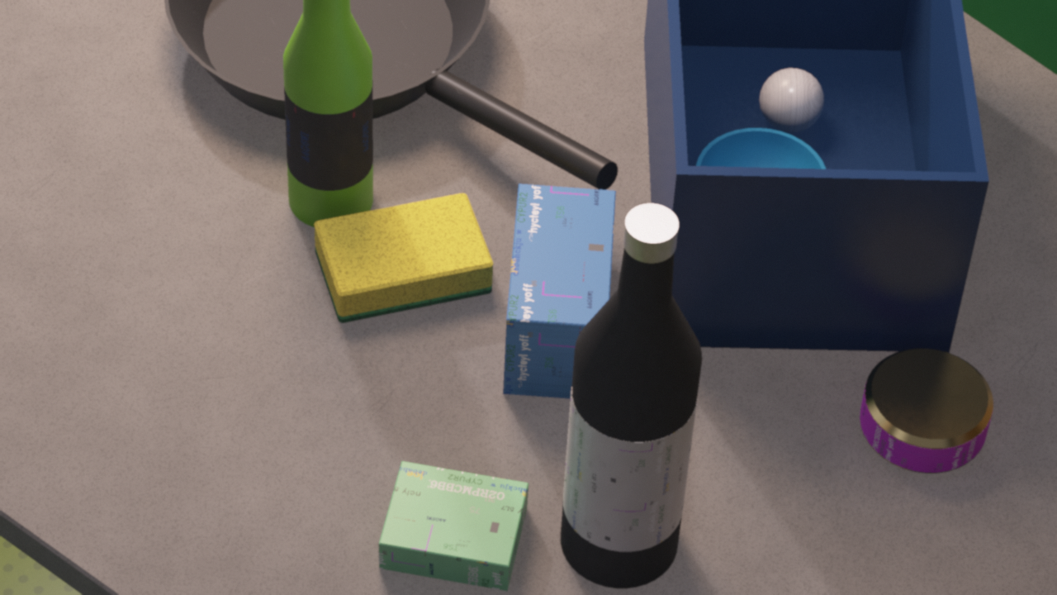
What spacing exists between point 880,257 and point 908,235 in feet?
0.09

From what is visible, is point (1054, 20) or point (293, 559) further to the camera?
point (1054, 20)

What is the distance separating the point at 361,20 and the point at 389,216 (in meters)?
0.23

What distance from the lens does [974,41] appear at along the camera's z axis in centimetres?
214.2

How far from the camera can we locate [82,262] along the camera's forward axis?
1.96 m

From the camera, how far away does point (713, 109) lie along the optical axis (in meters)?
2.08

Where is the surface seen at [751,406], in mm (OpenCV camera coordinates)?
(149, 73, 1901)

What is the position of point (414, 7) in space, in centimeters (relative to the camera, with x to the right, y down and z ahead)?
(-8.6, -21.8, 213.8)

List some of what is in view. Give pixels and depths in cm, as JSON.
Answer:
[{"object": "bottle", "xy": [632, 417], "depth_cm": 166.9}, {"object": "box", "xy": [453, 525], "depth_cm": 179.2}]

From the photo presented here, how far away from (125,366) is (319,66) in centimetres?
24.0

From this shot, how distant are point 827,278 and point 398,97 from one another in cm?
35.5

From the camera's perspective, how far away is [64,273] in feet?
6.42

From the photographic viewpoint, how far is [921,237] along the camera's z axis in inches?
72.85

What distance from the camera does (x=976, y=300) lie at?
1.97 metres

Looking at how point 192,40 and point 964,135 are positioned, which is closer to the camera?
point 964,135

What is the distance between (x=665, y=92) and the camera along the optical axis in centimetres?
191.2

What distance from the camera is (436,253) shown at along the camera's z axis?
1939mm
